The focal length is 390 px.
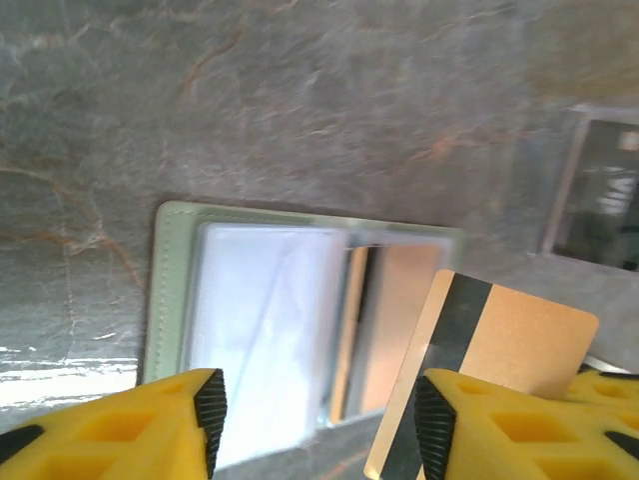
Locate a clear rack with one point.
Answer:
(599,191)

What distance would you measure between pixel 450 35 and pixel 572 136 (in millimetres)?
139

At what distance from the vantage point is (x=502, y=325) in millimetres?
130

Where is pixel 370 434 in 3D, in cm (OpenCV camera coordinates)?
(3.2, 10.9, 22.0)

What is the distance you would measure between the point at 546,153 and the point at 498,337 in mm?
176

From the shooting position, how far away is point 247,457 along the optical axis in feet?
0.531

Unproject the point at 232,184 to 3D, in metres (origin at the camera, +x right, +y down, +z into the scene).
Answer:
(-0.029, -0.020, 0.137)

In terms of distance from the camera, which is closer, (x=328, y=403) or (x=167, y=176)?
(x=167, y=176)

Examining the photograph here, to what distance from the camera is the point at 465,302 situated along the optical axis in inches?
5.22

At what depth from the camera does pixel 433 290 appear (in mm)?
136

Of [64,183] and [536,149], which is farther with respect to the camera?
[536,149]

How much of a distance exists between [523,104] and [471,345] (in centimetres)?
16.1

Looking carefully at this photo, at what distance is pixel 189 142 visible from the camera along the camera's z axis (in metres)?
0.126

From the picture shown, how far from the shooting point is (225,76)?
4.99 inches

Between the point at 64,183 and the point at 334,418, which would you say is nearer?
the point at 64,183

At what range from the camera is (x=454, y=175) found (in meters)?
0.205

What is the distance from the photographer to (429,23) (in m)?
0.170

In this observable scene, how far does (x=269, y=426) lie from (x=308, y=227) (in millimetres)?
85
